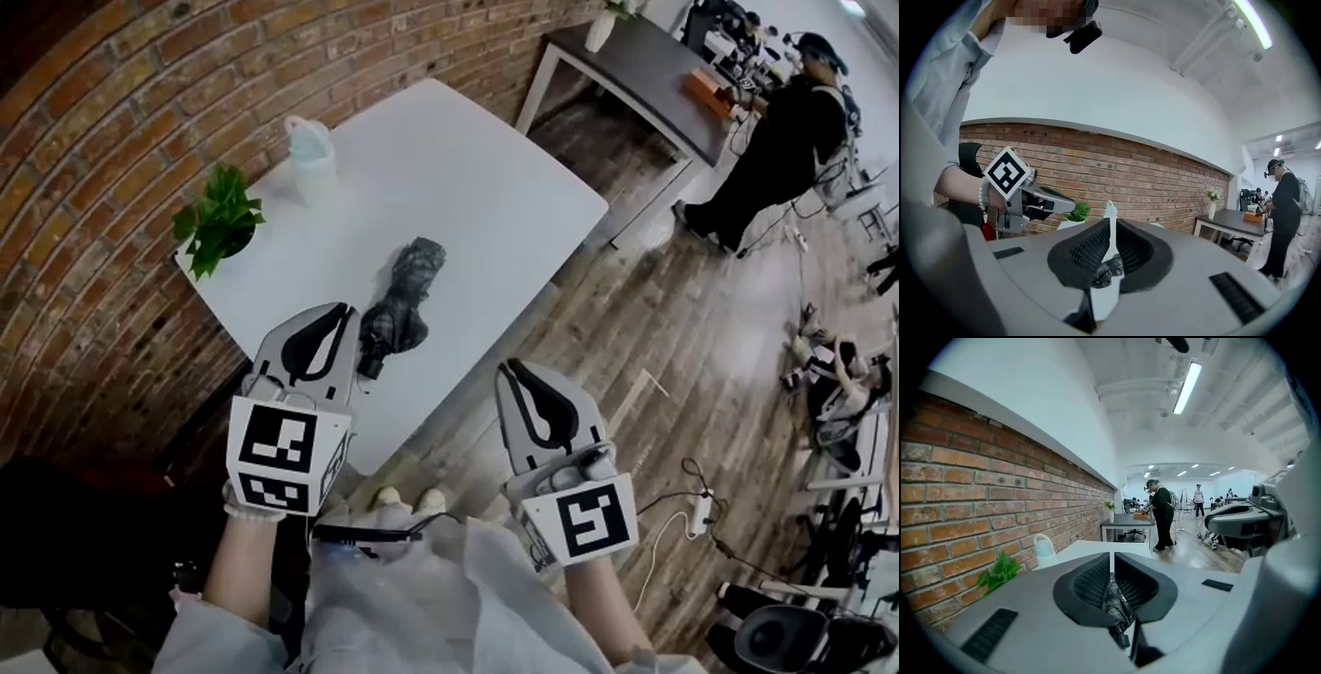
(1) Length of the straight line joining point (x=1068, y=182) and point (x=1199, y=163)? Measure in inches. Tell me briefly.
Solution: Estimated: 60.2 inches.
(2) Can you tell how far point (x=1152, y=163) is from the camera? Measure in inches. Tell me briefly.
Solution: Roughly 34.5 inches from the viewpoint.
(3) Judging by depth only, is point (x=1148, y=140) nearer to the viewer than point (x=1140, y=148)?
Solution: yes
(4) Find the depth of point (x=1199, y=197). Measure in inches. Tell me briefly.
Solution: 40.2 inches or so.
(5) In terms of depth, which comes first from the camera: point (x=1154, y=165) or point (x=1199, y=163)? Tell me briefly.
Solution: Point (x=1154, y=165), it seems.
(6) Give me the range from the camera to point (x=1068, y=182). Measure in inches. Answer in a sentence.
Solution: It's 27.5 inches away.
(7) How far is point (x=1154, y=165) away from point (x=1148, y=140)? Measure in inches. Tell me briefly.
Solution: roughly 10.3 inches
